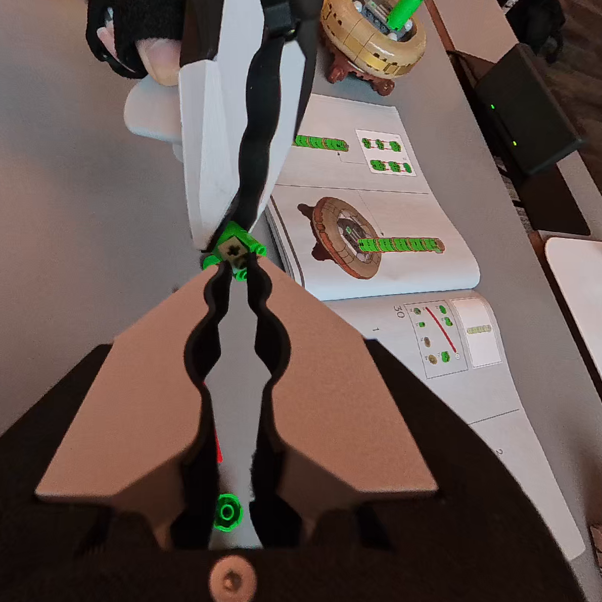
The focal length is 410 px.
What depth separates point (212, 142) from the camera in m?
0.140

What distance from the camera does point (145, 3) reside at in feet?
0.453

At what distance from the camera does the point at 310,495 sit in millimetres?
70

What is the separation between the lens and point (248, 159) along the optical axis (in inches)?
6.78

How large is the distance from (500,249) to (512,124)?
6.67 inches

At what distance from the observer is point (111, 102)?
0.847 feet

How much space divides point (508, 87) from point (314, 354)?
50.6 cm

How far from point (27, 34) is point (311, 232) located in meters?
0.232

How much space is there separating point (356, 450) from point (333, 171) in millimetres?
297

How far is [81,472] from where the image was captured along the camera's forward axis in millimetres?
62

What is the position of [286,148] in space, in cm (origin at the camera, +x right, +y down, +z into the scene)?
(-0.8, -6.9, 18.4)

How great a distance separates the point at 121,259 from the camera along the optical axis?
22.1 centimetres

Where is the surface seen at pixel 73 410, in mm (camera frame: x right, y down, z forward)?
(-44, 21, 72)

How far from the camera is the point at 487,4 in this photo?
64.3 centimetres

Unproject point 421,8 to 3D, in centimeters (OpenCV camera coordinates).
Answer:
(14.4, -36.7, 53.7)

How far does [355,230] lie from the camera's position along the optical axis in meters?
0.311

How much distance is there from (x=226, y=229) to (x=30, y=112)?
177 millimetres

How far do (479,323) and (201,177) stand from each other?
26.8 cm
